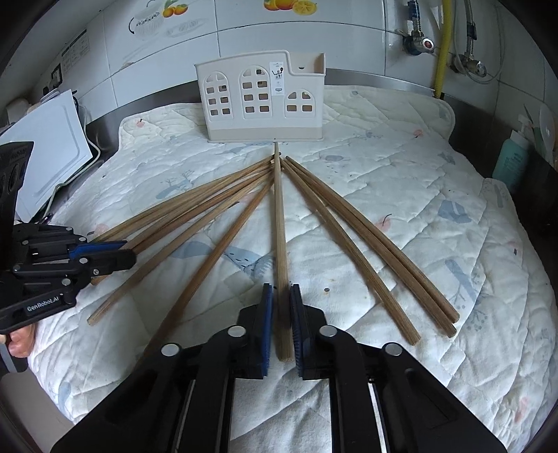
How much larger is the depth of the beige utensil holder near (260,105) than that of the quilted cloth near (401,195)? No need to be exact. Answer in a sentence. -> The front-to-back separation from the quilted cloth near (401,195) back to the beige utensil holder near (260,105) is 3 inches.
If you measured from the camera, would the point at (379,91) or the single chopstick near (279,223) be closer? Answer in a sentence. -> Of the single chopstick near (279,223) and the point at (379,91), the one nearer the lens is the single chopstick near (279,223).
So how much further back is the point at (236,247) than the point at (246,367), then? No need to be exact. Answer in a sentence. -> Behind the point at (246,367), at a greater camera distance, sits the point at (236,247), by 4 inches.
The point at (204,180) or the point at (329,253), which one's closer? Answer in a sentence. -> In the depth comparison of the point at (329,253) and the point at (204,180), the closer one is the point at (329,253).
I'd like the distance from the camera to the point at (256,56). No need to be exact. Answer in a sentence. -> The distance from the camera to the point at (256,56) is 8 inches.
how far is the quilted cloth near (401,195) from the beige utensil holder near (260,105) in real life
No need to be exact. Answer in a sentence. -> As the crow flies, the beige utensil holder near (260,105) to the quilted cloth near (401,195) is 9 inches.
